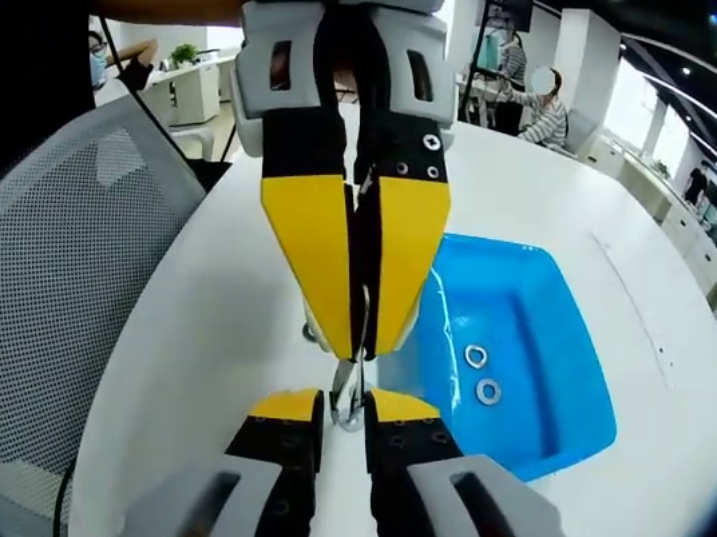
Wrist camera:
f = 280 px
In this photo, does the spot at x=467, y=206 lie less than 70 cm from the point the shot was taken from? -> Yes.
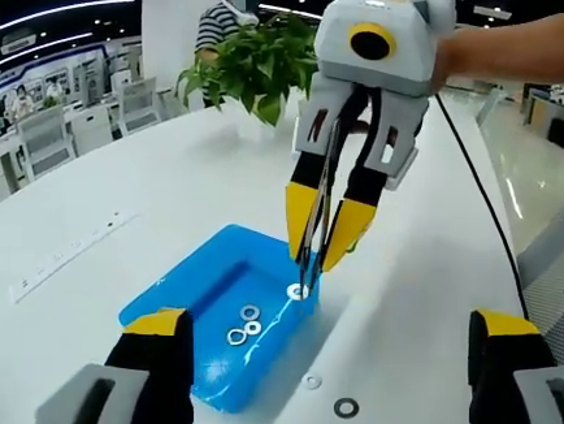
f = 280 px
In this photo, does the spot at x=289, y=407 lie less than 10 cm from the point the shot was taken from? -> No.
